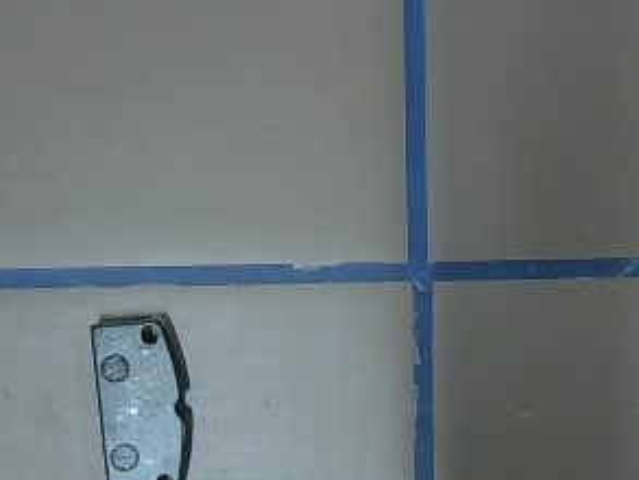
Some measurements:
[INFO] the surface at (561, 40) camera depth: 49.1 centimeters
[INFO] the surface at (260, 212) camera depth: 50.4 centimeters
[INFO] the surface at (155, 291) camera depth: 50.9 centimeters
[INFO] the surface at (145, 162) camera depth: 50.6 centimeters
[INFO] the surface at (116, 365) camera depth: 50.2 centimeters
